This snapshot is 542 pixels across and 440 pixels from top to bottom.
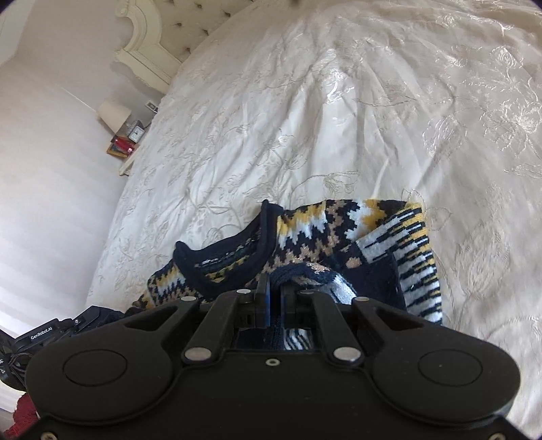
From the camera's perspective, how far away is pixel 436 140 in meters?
0.20

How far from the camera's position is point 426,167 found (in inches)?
7.76

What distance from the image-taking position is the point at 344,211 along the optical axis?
225 mm

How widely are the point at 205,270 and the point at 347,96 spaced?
30.8 cm

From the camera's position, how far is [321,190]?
0.27 m

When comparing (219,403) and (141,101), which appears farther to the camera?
(141,101)

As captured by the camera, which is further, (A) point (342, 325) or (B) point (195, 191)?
(B) point (195, 191)

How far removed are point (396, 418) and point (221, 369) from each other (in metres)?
0.04

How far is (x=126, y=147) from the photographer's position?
1429 millimetres

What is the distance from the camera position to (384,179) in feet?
0.73

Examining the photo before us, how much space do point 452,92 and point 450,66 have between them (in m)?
0.06

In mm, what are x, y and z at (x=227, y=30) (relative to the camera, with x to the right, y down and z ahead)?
(-213, -881, 888)

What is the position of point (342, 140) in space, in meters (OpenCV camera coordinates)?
(0.080, -0.097, 0.277)

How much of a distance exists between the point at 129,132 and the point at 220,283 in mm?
1645

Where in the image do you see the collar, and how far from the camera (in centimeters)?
[267, 233], 27.2 centimeters

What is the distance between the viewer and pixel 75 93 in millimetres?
1266

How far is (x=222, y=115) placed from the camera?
0.55m

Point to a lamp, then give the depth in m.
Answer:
(115, 114), 1.362 m

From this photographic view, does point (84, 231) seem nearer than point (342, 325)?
No
